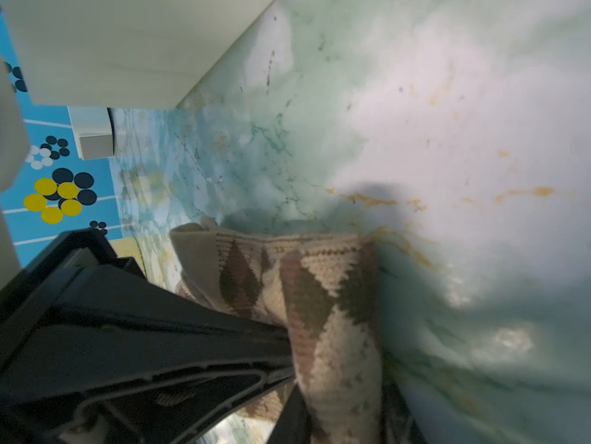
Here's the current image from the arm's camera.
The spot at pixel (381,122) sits 7.9 centimeters from the camera.
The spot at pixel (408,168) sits 7.4 centimeters from the camera.
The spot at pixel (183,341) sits 10.7 centimeters from the camera.
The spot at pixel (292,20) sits 10.3 centimeters from the camera.
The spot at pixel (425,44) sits 6.5 centimeters from the camera.
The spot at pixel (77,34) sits 12.0 centimeters from the camera.
